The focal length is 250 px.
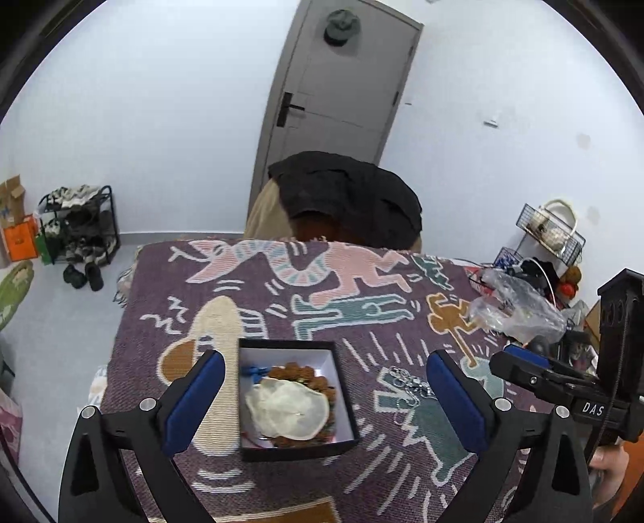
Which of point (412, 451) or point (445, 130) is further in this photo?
point (445, 130)

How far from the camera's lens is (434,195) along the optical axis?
1242mm

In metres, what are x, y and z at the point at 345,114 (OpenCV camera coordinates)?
(0.146, -1.109, 1.396)

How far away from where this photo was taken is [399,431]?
24.7 cm

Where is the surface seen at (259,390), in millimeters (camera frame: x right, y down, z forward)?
(-64, 110, 223)

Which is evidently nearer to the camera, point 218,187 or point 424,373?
point 424,373

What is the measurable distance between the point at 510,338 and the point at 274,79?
1.660 m

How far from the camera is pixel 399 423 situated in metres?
0.257

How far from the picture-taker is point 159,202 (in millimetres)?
1359

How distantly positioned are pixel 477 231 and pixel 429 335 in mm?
867

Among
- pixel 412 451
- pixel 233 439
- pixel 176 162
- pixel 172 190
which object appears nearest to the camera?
pixel 233 439

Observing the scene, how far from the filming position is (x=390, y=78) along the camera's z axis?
126.6 centimetres

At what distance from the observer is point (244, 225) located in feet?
5.652

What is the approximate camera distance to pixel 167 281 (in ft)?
1.098

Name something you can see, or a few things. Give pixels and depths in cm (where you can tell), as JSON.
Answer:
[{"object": "crumpled clear plastic bag", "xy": [515, 309]}, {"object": "silvery chain", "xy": [407, 380]}, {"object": "black box", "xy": [281, 346], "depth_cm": 25.3}, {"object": "brown bead bracelet", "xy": [308, 371]}, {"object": "black garment", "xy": [345, 196], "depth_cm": 66.2}, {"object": "cream fabric flower", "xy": [288, 410], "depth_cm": 20.0}]

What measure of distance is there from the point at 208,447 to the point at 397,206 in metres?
0.713

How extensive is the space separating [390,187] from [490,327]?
493 mm

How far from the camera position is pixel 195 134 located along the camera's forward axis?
3.888 feet
